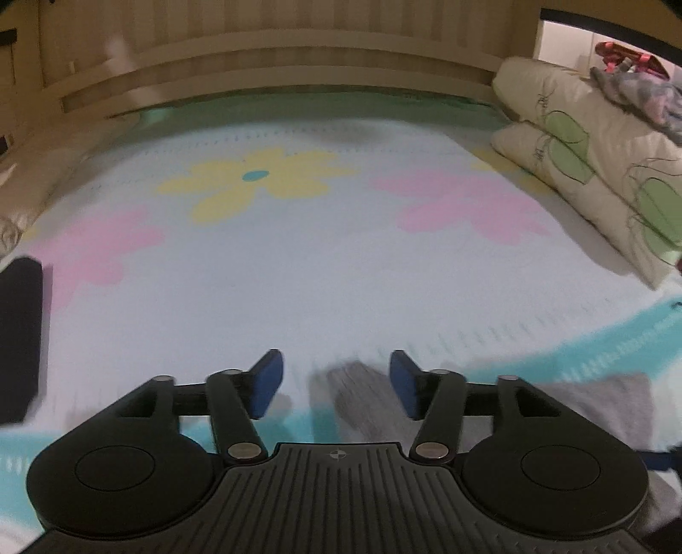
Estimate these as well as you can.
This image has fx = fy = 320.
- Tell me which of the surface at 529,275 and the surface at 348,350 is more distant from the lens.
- the surface at 529,275
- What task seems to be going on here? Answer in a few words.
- Possibly handling grey cloth on a bed
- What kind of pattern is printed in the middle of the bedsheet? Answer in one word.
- Flowers
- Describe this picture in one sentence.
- A black gripper is over a bed with a colourful printed sheet, with grey cloth near its jaws, pillows stacked on the right and a slatted headboard behind.
